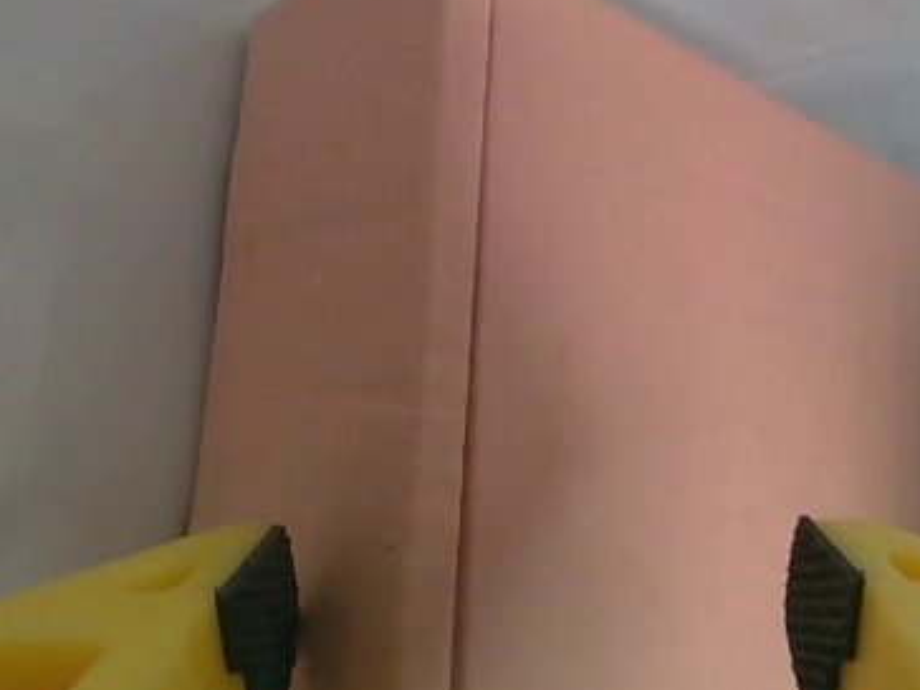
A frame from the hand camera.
Input: To get the tool pointing straight at the orange box @ [577, 317], which way do I go and by how much? I need it in mm. Answer in a sentence.
Output: Translate 4 mm right and 14 mm up.
Input: Tell me the along-axis distance from the gripper's tips to the orange box @ [577, 317]. I need it in mm. Tell me briefly.
Output: 23 mm in the pointing direction.
